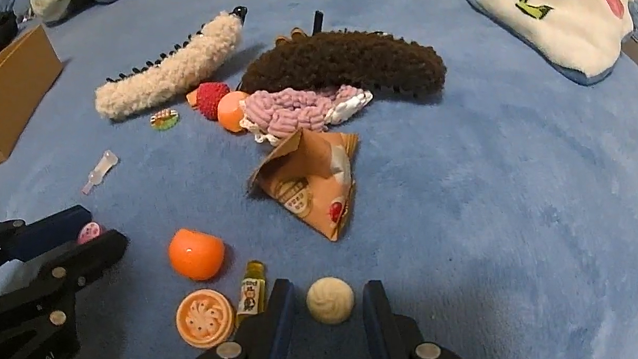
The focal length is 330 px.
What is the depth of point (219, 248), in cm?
12.8
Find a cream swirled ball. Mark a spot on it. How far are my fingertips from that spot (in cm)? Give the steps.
Where the fingertips would meet: at (329, 292), depth: about 12.9 cm
Cream swirled ball: at (329, 299), depth: about 12.0 cm
Forward = object depth - fingertip depth = 12.0 - 12.9 = -0.9 cm
Right of the fingertips: about 0.0 cm
Down from the fingertips: about 0.0 cm
Straight-line distance = sqrt(forward^2 + right^2 + down^2) = sqrt((-0.9)^2 + 0.0^2 + 0.0^2) = 0.9 cm
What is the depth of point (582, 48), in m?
0.195
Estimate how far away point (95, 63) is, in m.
0.290
